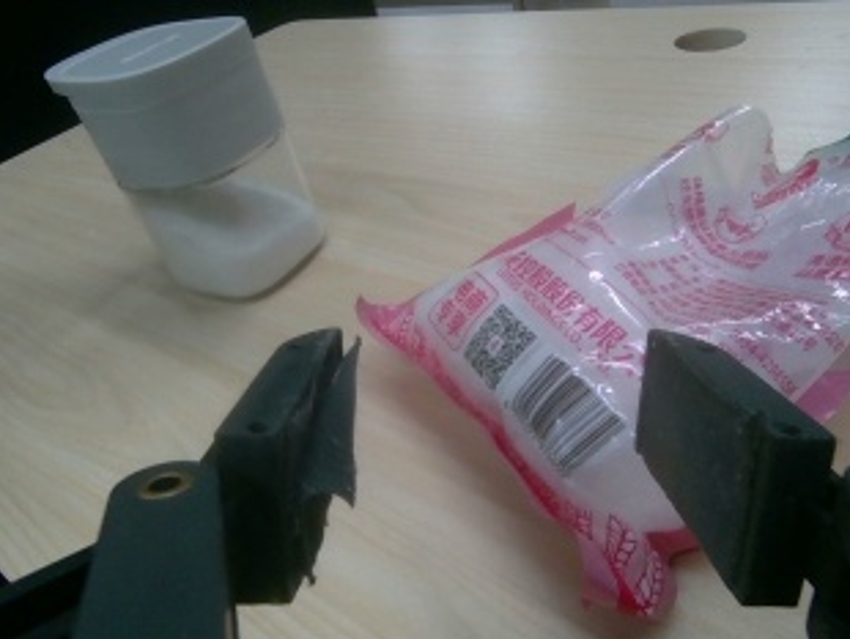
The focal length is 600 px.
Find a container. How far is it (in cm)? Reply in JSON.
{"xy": [165, 89], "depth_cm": 23.7}
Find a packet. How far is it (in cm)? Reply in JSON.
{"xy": [736, 253], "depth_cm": 19.6}
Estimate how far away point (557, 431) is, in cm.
15.7
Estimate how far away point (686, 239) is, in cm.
19.7
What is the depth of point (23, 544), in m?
0.22
